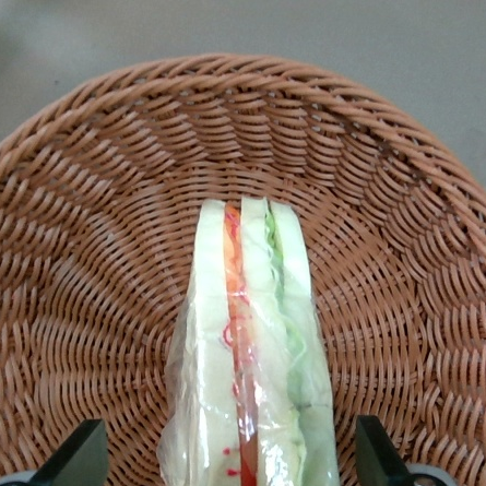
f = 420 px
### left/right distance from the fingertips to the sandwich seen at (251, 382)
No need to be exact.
It comes to 0.01 metres right.

